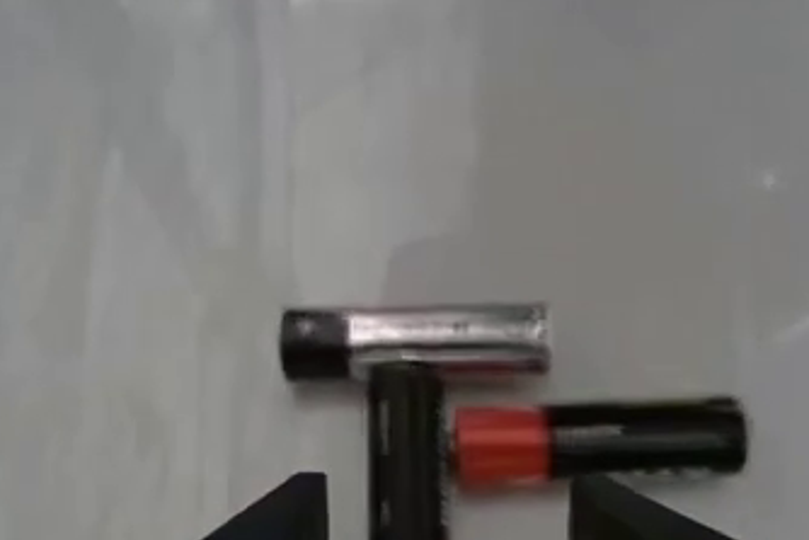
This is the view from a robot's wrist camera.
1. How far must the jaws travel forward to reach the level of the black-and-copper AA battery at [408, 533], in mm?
11 mm
